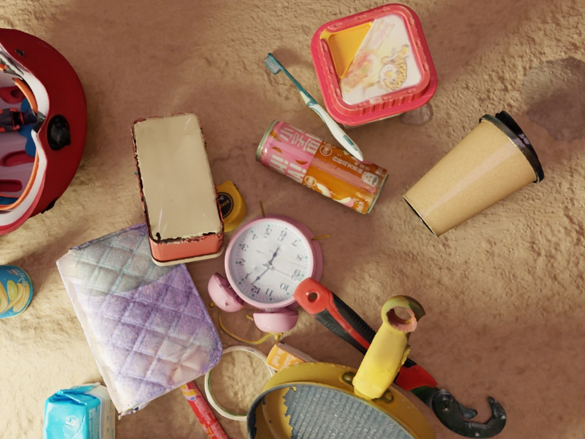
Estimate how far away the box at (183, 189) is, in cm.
67.8
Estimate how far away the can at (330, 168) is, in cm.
69.4
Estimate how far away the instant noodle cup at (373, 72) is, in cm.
66.3
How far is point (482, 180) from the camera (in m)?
0.608
